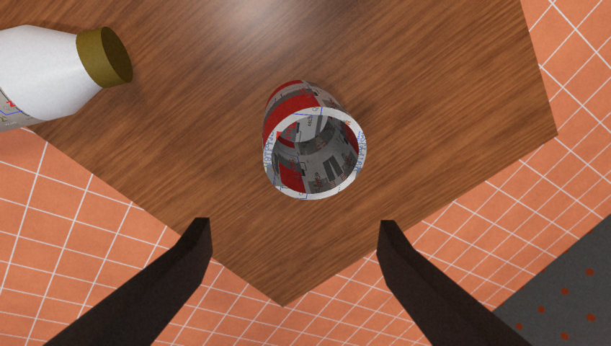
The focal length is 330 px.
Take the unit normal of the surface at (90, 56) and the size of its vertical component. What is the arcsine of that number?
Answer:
73°
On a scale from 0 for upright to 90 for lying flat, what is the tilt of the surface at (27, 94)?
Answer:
80°
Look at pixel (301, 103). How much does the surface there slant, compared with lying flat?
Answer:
89°
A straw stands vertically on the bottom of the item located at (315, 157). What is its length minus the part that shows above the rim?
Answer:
2.5 inches
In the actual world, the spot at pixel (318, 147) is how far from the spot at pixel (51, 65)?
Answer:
6.3 inches
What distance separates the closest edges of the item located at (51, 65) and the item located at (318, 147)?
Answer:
3.1 inches
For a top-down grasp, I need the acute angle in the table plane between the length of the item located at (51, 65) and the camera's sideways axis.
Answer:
12°
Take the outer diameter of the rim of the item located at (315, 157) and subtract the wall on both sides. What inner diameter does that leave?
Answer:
2.0 inches
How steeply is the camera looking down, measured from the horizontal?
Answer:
57°
